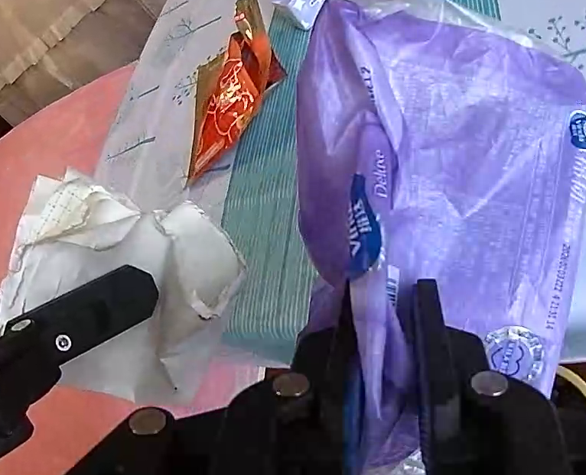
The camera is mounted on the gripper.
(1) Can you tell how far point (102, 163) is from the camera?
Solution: 55.7 centimetres
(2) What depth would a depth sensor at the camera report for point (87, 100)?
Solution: 104.2 centimetres
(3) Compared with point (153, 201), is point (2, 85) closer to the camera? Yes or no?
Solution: no
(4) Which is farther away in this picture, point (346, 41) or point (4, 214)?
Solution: point (4, 214)
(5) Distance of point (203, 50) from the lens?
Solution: 52.2 centimetres
